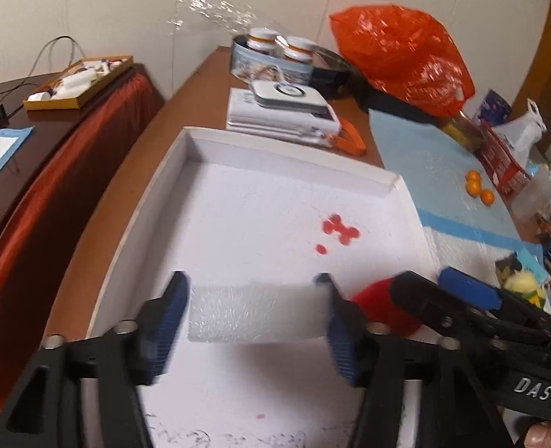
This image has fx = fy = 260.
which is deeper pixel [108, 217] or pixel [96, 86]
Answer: pixel [96, 86]
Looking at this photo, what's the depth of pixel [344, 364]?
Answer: 7.3cm
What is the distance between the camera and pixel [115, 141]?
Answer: 49.5cm
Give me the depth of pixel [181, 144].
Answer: 23.5cm
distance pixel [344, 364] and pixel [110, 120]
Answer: 61.0cm
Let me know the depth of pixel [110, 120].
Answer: 45.7cm
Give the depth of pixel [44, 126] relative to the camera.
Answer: 34.9cm
